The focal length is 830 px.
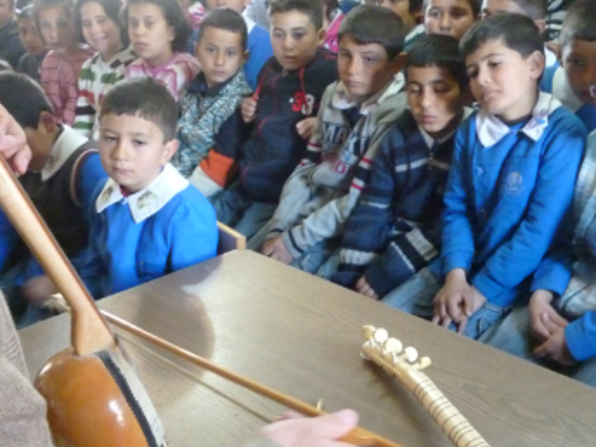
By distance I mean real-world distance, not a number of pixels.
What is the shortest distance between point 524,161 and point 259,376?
1162mm

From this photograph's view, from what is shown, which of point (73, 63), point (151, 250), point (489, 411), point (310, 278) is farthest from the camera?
point (73, 63)

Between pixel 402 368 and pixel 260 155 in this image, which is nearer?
pixel 402 368

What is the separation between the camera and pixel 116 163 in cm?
212

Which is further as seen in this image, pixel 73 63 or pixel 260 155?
pixel 73 63

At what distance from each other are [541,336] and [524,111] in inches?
23.9

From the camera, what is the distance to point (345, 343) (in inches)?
50.6

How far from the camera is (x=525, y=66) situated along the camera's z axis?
2.19 meters

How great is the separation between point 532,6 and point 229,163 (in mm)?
1274

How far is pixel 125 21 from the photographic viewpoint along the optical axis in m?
3.83

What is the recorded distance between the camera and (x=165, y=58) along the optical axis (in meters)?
3.61

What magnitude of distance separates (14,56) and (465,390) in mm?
4196

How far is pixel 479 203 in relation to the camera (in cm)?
223

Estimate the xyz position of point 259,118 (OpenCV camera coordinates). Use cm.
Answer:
(-14, -39, 314)

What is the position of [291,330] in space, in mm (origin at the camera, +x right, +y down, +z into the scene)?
(-9, 175, 1358)

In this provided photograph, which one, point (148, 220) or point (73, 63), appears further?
point (73, 63)

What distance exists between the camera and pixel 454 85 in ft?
7.71

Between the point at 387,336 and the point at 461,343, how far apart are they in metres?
0.13

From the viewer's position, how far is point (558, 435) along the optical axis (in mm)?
1003

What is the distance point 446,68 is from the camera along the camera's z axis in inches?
91.6

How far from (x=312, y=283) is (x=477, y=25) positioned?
3.43 ft

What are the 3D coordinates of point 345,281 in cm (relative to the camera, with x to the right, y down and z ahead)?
(14, 17, 244)

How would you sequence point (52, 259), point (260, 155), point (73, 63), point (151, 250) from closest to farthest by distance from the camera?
1. point (52, 259)
2. point (151, 250)
3. point (260, 155)
4. point (73, 63)
